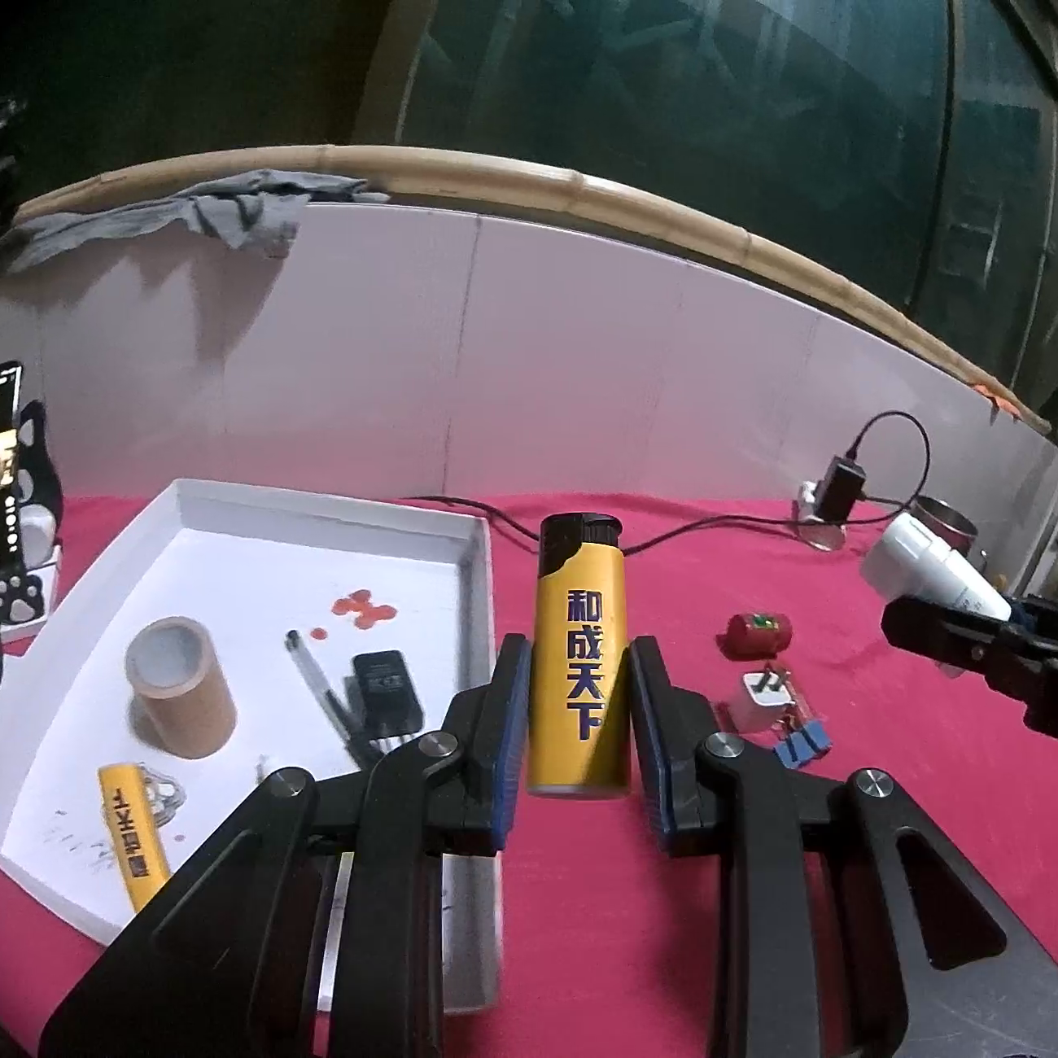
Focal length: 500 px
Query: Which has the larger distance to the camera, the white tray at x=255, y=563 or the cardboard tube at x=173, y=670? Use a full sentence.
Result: Between the white tray at x=255, y=563 and the cardboard tube at x=173, y=670, the object deeper in the scene is the white tray.
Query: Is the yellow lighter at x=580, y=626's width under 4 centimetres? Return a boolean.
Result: True
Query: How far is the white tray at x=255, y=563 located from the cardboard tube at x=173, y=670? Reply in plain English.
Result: Straight-line distance, the white tray at x=255, y=563 to the cardboard tube at x=173, y=670: 14.7 centimetres.
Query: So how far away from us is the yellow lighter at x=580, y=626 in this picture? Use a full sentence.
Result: From where the picture was taken, the yellow lighter at x=580, y=626 is about 11.9 centimetres away.
